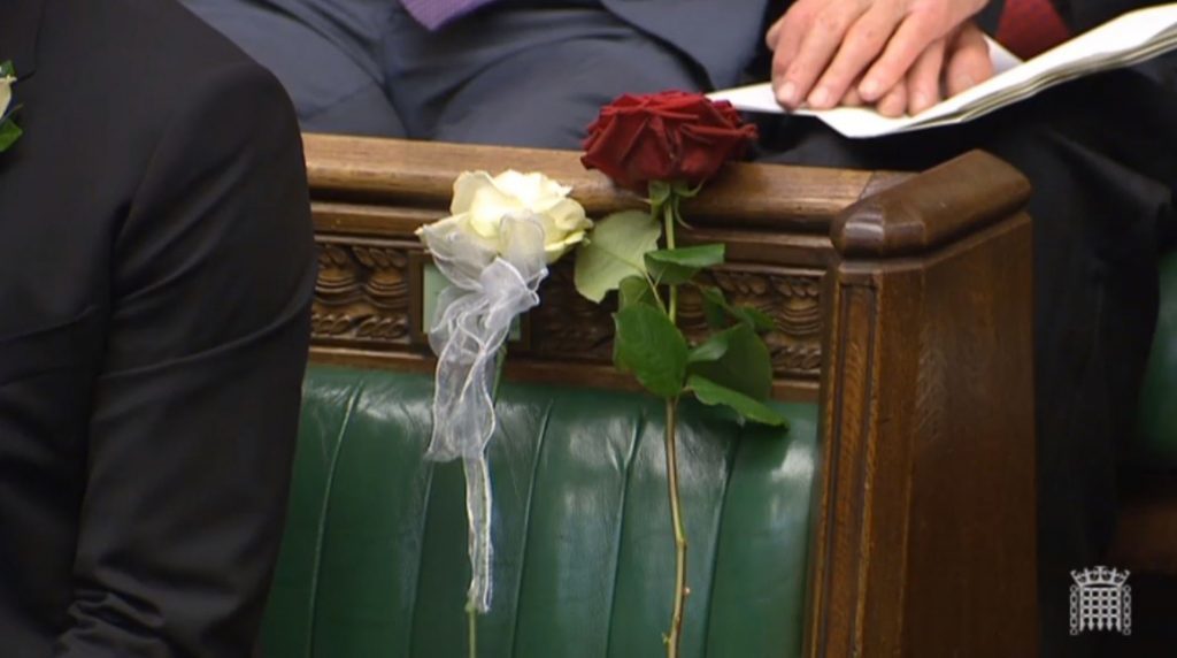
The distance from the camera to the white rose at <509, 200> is 4.7ft.
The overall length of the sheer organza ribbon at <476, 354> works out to 0.6ft.
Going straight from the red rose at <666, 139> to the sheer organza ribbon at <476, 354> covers 0.5ft.
